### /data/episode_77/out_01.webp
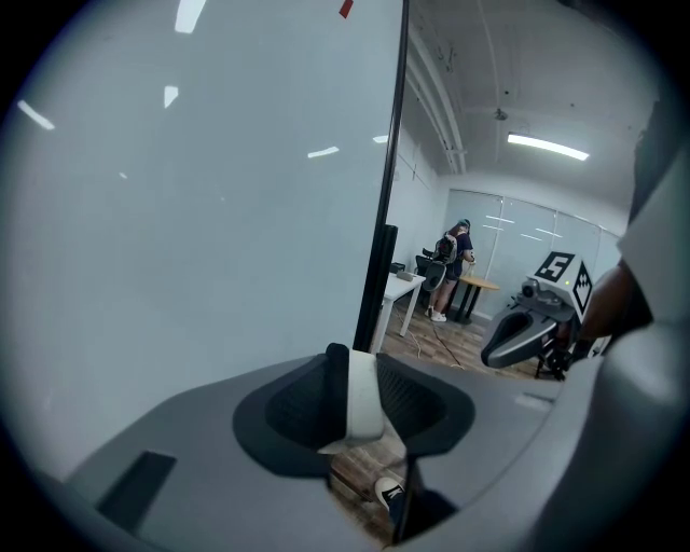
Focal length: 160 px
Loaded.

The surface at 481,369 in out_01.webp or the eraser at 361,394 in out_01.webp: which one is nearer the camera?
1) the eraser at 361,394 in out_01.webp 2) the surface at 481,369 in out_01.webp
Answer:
1) the eraser at 361,394 in out_01.webp
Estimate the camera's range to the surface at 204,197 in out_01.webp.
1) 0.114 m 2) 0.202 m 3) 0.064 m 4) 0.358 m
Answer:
3) 0.064 m
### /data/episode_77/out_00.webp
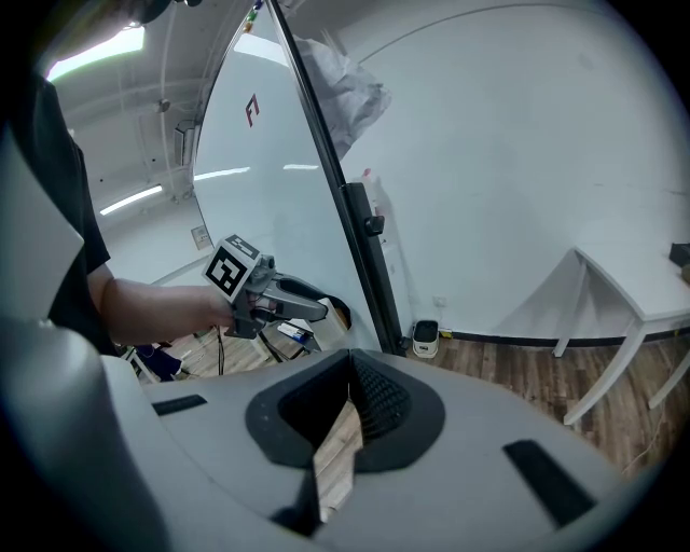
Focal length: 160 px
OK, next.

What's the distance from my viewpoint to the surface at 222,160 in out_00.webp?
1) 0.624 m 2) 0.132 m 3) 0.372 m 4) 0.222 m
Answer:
3) 0.372 m
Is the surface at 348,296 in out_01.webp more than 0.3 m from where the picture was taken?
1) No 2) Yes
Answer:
1) No
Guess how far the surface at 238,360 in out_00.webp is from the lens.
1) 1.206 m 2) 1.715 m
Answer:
2) 1.715 m
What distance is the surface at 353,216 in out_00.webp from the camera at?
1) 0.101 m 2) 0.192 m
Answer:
2) 0.192 m
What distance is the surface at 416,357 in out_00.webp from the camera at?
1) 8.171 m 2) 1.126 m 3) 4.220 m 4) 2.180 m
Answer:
2) 1.126 m
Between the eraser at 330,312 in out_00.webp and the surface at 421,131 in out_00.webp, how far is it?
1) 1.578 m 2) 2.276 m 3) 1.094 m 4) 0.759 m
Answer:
3) 1.094 m
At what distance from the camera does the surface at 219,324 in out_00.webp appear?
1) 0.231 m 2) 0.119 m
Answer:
1) 0.231 m
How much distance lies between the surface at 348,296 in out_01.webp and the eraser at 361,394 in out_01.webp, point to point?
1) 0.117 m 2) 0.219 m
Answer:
1) 0.117 m
